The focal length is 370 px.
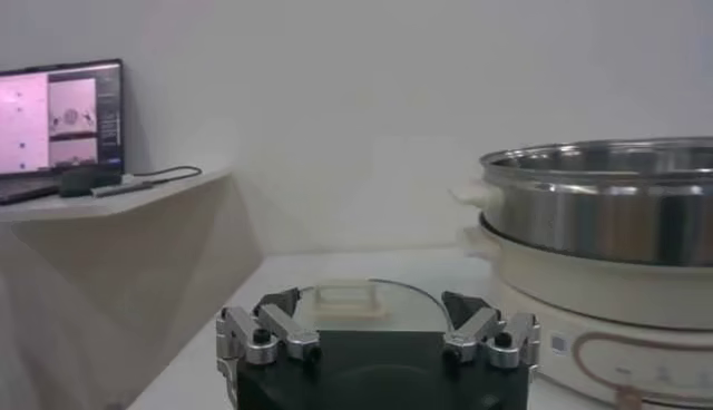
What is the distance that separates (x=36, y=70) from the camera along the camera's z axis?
82.8 centimetres

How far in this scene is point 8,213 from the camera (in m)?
0.499

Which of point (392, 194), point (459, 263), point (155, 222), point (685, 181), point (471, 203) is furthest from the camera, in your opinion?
point (155, 222)

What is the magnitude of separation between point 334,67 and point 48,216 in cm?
54.4

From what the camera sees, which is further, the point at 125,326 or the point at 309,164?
the point at 125,326

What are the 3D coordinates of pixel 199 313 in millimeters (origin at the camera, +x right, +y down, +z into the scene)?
(-384, 251, 897)

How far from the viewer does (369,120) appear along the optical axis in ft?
2.501

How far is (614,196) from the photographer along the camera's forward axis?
28.8cm

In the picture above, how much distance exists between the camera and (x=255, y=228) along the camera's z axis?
33.13 inches

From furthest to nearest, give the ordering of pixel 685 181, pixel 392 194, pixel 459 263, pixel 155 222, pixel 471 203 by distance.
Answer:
pixel 155 222 > pixel 392 194 > pixel 459 263 > pixel 471 203 > pixel 685 181

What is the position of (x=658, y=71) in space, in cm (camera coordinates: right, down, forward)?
(55.1, -25.3, 66.4)

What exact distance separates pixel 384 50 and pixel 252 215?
45.4cm

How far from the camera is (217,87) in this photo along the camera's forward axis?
0.794m

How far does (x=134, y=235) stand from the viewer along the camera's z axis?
2.894 feet

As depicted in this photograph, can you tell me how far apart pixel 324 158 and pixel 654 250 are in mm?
608

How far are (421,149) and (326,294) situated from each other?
0.375 meters

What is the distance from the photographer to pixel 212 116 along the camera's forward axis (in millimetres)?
808

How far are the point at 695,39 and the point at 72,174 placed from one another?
1083mm

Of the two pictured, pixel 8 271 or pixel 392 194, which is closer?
pixel 392 194

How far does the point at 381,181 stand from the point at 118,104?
59.8 cm

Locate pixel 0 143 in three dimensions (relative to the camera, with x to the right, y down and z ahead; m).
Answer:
(-0.806, -0.153, 0.826)

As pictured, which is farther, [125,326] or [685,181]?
[125,326]

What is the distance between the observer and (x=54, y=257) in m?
0.916
